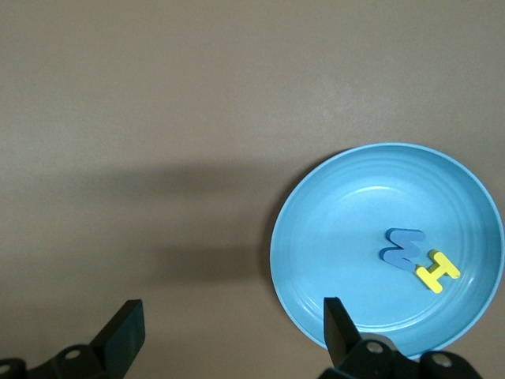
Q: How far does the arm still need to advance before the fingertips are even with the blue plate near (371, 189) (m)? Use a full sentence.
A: Counting only the direction the gripper points, the blue plate near (371, 189) is ahead of the jaw tips by 0.112 meters.
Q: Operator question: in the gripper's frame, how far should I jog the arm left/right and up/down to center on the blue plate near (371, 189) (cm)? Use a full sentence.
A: The in-plane displacement from the gripper axis to the blue plate near (371, 189) amounts to 11.6 centimeters to the right and 4.8 centimeters up.
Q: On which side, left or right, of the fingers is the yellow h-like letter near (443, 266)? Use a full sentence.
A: Aligning the TCP with the yellow h-like letter near (443, 266) requires a shift to the right.
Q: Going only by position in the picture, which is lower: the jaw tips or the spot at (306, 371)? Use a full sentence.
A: In the picture, the spot at (306, 371) appears lower than the jaw tips.
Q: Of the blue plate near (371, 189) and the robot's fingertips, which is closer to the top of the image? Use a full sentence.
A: The blue plate near (371, 189) is closer to the top edge than the robot's fingertips.
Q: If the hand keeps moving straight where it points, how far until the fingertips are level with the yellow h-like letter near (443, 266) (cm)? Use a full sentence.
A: For the fingertips to be even with the yellow h-like letter near (443, 266), the arm must advance 10.3 centimeters.
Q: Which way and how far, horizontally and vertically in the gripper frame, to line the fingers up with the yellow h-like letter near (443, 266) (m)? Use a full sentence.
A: In the gripper's own frame, pointing the fingers straight at the yellow h-like letter near (443, 266) calls for a shift of 0.181 meters to the right and 0.020 meters down.
